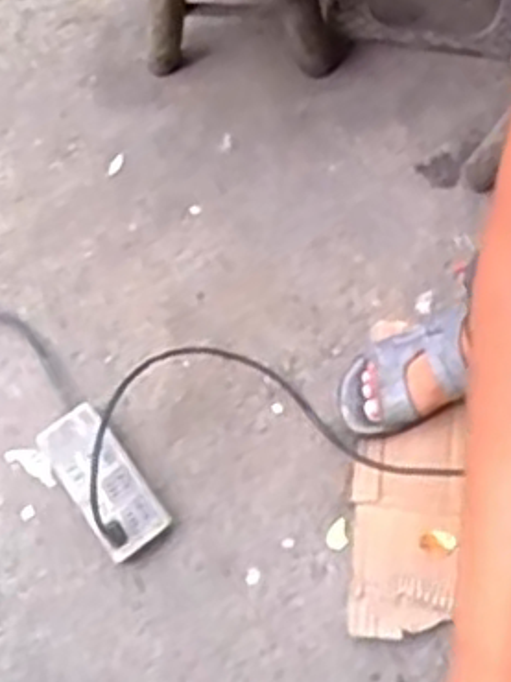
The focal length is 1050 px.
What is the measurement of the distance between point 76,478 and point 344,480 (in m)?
0.311

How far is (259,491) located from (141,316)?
269 mm

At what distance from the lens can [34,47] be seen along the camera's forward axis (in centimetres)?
146.4

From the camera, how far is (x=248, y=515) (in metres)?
1.270

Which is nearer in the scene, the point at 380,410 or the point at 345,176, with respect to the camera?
the point at 380,410

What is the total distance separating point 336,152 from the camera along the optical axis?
1398 mm

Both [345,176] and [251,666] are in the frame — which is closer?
[251,666]

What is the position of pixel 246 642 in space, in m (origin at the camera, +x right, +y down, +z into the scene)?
(-0.008, 0.337, 1.238)

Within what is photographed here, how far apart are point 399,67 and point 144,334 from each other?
50.2 cm

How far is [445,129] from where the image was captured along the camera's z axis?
1.373 m

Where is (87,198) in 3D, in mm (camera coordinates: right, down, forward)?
(-223, -192, 1407)

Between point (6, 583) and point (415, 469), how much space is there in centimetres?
49.7

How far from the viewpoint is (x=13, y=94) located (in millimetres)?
1444

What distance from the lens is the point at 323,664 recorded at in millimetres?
1223

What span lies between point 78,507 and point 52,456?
68 mm

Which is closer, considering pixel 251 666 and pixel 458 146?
pixel 251 666

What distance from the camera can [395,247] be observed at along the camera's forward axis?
135.2 cm

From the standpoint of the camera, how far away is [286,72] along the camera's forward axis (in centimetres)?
142.1

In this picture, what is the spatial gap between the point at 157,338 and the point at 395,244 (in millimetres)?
327

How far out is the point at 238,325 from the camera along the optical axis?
1.331m

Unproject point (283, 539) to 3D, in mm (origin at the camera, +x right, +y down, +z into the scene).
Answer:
(34, 228, 1259)
